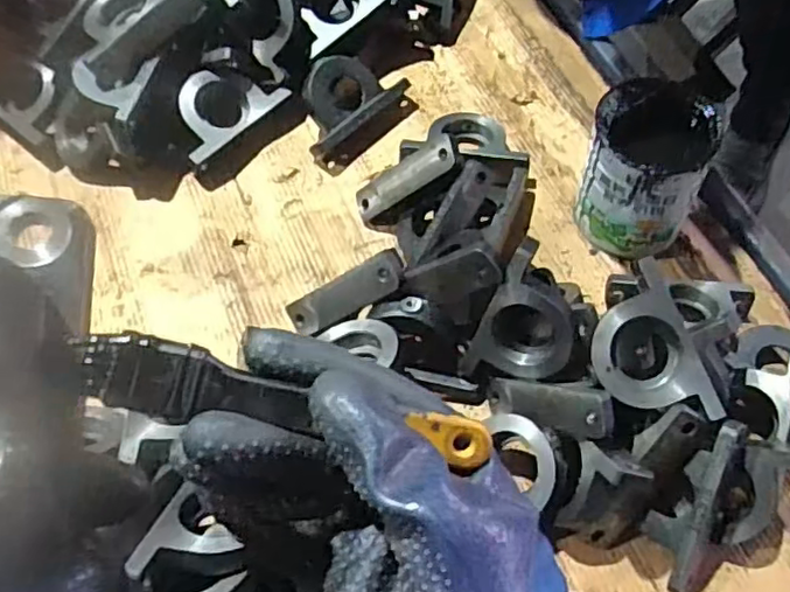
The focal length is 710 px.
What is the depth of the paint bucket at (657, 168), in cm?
76.9
